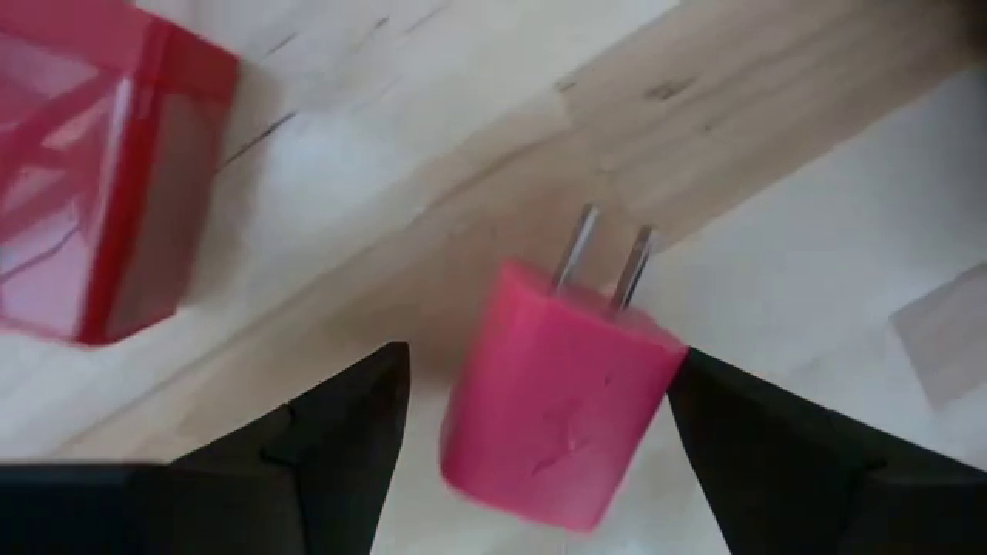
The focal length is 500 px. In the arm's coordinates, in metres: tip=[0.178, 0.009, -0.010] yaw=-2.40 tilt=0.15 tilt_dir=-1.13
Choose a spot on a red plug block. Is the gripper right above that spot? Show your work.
Red plug block: pixel (557, 392)
Spot straight below the gripper: (543, 365)
Gap right in the image ~ -0.001 m
Gap up in the image ~ 0.005 m (as if seen from straight overhead; perspective puts the point's pixel below the landing spot)
Image right, in the arm's axes = (cos(yaw), sin(yaw)) = (cos(-2.40), sin(-2.40)) = (-0.737, -0.675)
Image up, in the arm's axes = (-sin(yaw), cos(yaw)) = (0.675, -0.737)
Move = gap right * image right + gap up * image up = -0.001 * (-0.737, -0.675) + 0.005 * (0.675, -0.737) = (0.004, -0.003) m
Goal = tip + move = (0.178, 0.009) + (0.004, -0.003) = (0.182, 0.006) m
Length of the move = sqrt(0.004**2 + (-0.003)**2) = 0.005 m
Lined up (within 0.02 m)? 0.005 < 0.02, so yes
